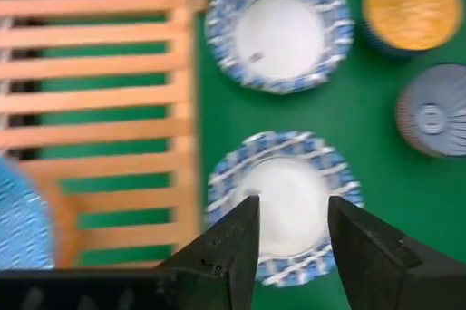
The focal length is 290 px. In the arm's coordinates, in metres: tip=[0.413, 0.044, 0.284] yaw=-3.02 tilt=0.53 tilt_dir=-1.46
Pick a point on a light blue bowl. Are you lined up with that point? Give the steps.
Light blue bowl: pixel (14, 241)
Spot straight below the gripper: (275, 210)
Error right in the picture ≈ -0.161 m
Error up in the picture ≈ -0.020 m
Picture right, in the arm's axes = (cos(yaw), sin(yaw)) = (cos(-3.02), sin(-3.02)) = (-0.993, -0.121)
Picture up, in the arm's axes = (-sin(yaw), cos(yaw)) = (0.121, -0.993)
Move = error right · picture right + error up · picture up = -0.161 · (-0.993, -0.121) + (-0.020) · (0.121, -0.993) = (0.157, 0.039) m
New position = tip + move = (0.413, 0.044) + (0.157, 0.039) = (0.570, 0.083) m
Distance to move = √(0.157² + 0.039²) = 0.162 m
Lined up (within 0.02 m)? 0.162 ≥ 0.02, so no
